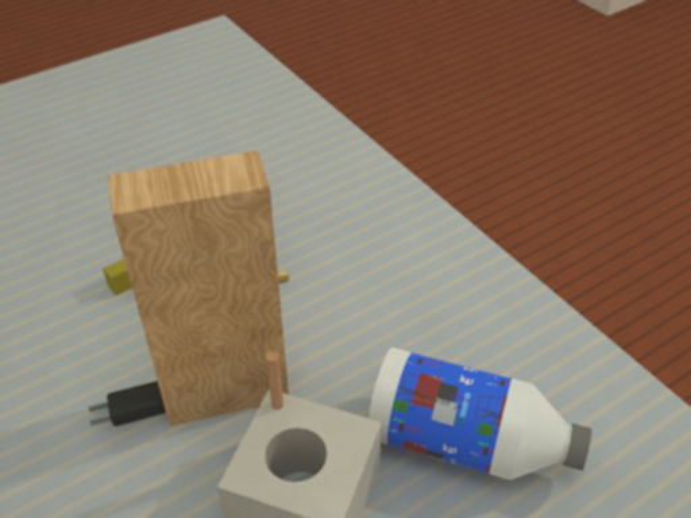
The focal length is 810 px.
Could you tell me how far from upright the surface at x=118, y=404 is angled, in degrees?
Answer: 89
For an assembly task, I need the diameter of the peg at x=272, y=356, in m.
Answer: 0.008
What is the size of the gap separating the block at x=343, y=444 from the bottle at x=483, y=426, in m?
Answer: 0.004
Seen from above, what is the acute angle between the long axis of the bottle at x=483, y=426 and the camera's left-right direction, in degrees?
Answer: 19
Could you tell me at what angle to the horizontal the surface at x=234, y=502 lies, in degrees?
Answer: 90
